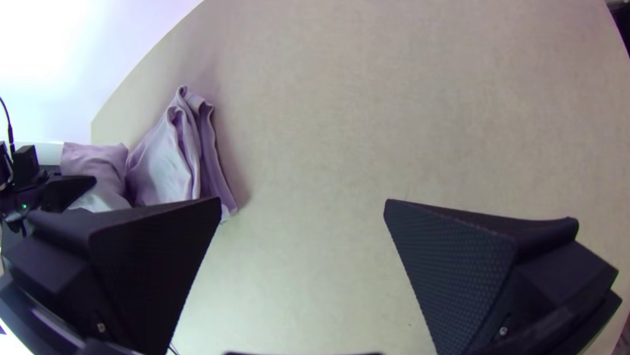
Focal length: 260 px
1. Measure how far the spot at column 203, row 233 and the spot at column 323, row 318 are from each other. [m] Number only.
0.220
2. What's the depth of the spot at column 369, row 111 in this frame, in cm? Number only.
21.7
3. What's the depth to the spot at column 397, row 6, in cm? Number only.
19.2
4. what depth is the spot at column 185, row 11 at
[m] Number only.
0.349
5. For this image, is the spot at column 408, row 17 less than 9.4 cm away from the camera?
No
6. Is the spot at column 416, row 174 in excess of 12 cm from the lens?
Yes
